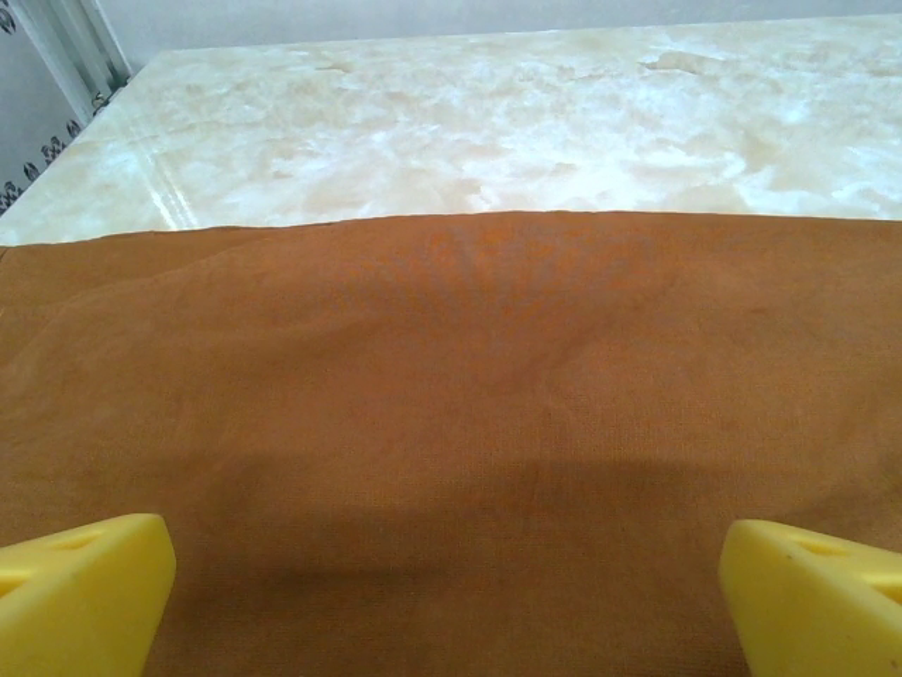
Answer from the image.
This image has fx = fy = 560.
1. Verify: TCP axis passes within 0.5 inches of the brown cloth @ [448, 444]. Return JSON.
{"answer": false}
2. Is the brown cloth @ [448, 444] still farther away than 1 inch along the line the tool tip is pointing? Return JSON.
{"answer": true}
